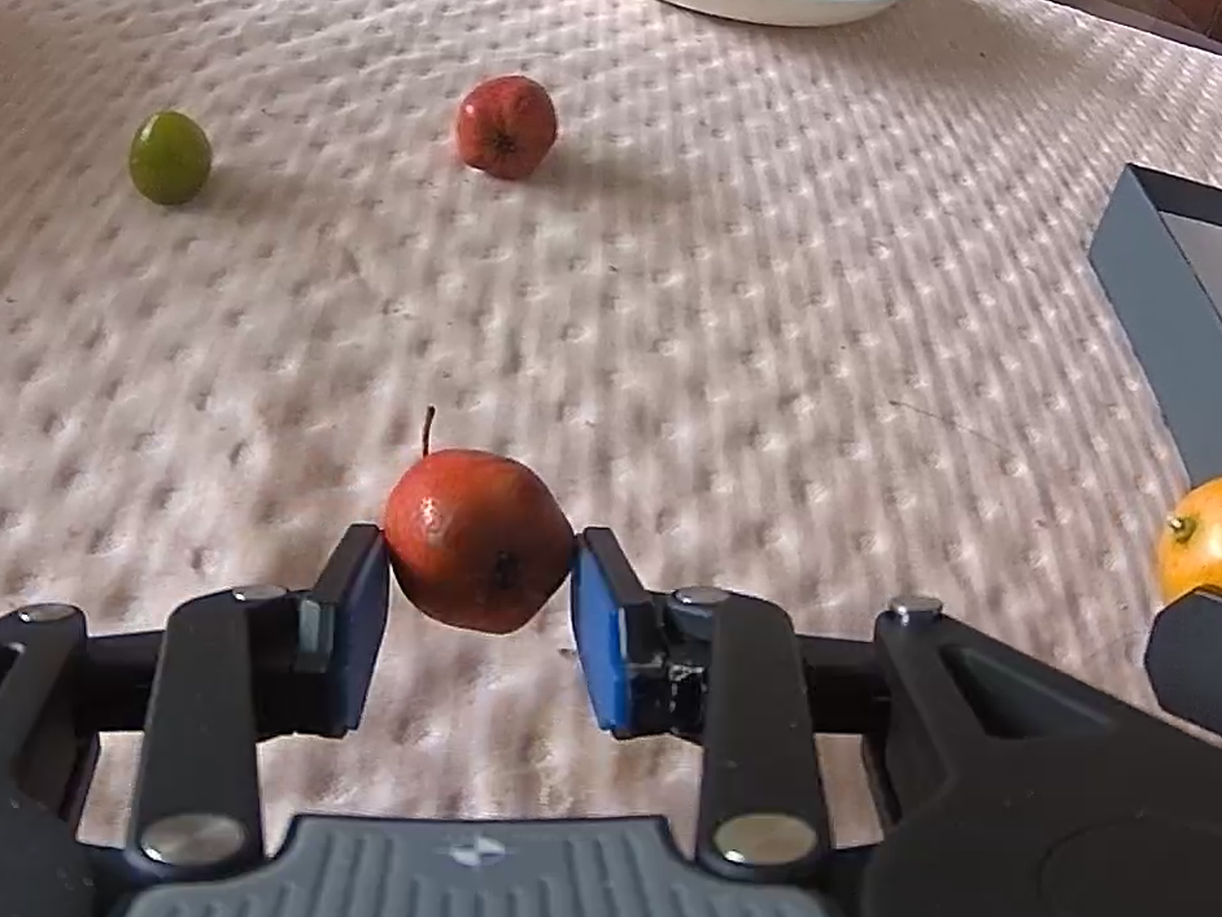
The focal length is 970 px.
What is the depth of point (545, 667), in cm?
19.0
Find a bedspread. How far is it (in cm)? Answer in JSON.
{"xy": [226, 314], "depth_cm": 25.8}
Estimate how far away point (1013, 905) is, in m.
0.048
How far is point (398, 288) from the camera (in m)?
0.272
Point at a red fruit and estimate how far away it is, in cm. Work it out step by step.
Location: (479, 544)
Edge pixels: (425, 615), (517, 462)
Size in pixels = √((517 − 425)² + (615 − 462)²) = 179 px
Real size ≈ 2.8 cm
Distance = focal length × real size ÷ size in pixels = 970 × 2.8 ÷ 179 = 15.2 cm
